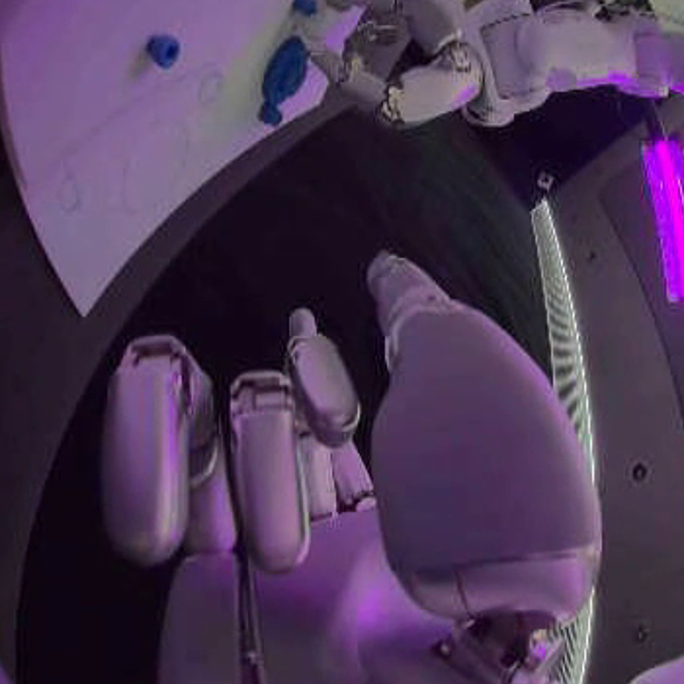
Prompt: What's the camera depth reading for point [219, 196]?
Response: Roughly 314 millimeters.

Prompt: Point [571, 208] or point [598, 432]: which one is nearer the camera?
Response: Point [598, 432].

Prompt: what depth is point [600, 456] at
Response: Roughly 977 millimeters.

Prompt: Need depth of point [606, 376] from the camera.
Response: Roughly 1102 millimeters.

Prompt: Which one is deeper in the image, point [616, 387] or point [614, 298]?
Response: Point [614, 298].

Prompt: Please determine how far apart point [219, 196] and point [600, 456] are.
Response: Roughly 1893 millimeters.

